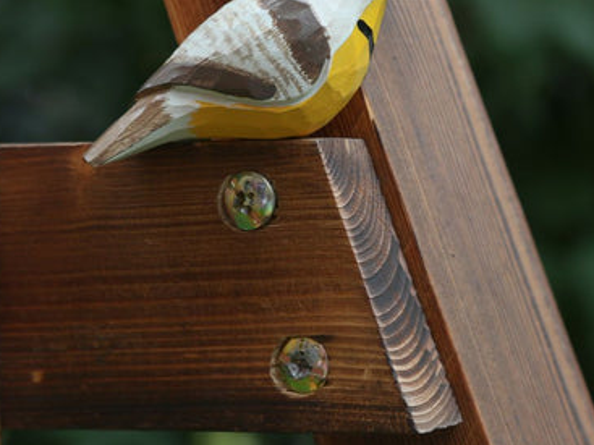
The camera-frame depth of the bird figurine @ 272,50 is 59 cm.
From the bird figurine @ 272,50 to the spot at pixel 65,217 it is 10 cm.
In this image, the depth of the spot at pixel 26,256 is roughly 65 cm.
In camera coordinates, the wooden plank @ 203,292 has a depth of 62 cm.
